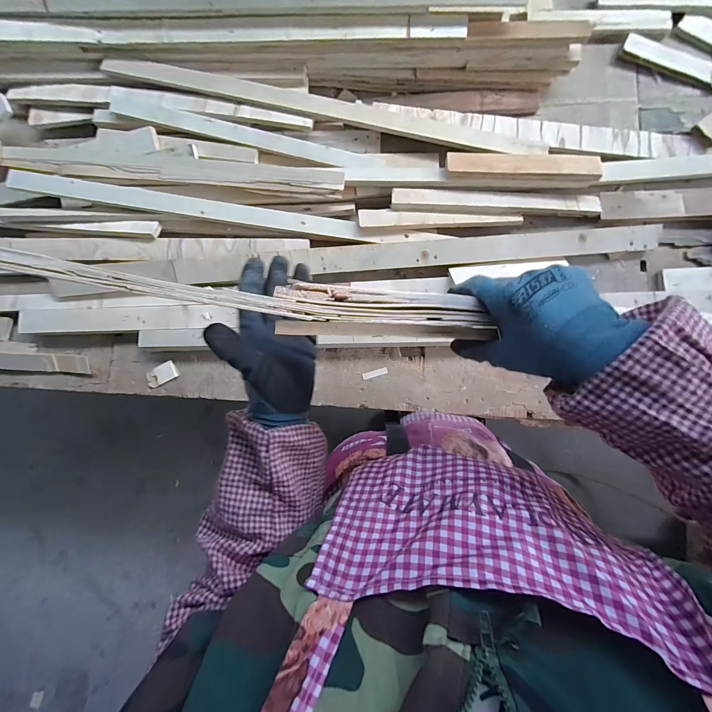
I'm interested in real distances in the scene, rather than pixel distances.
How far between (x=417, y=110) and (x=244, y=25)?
39.3cm

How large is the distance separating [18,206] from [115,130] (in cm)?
27.1

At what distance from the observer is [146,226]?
2.236 feet

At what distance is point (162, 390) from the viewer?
67.5cm

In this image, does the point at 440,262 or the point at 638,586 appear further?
the point at 440,262

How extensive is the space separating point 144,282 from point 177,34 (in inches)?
32.63

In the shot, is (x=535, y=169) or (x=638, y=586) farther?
(x=535, y=169)

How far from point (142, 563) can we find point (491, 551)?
1.631 metres

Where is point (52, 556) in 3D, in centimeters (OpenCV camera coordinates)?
(-112.6, 74.5, 118.9)

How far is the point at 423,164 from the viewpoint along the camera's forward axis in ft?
2.223

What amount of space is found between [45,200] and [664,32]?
138.0 centimetres

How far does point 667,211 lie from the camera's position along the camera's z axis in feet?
2.066

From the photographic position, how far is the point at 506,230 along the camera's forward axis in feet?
2.202

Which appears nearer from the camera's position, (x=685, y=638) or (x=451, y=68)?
(x=685, y=638)

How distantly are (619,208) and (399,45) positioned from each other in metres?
0.556

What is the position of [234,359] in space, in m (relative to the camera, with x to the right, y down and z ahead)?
(-0.097, 0.002, 0.256)

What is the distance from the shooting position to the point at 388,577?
8.17 inches

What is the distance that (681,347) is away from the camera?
19.8 cm

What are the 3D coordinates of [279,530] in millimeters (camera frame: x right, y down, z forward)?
(-71, 162, 296)

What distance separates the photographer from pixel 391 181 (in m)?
0.655

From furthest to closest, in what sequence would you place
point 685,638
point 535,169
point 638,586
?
point 535,169 > point 638,586 > point 685,638

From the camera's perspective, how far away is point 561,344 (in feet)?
0.741

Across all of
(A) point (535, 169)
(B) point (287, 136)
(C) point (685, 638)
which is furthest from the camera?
(B) point (287, 136)
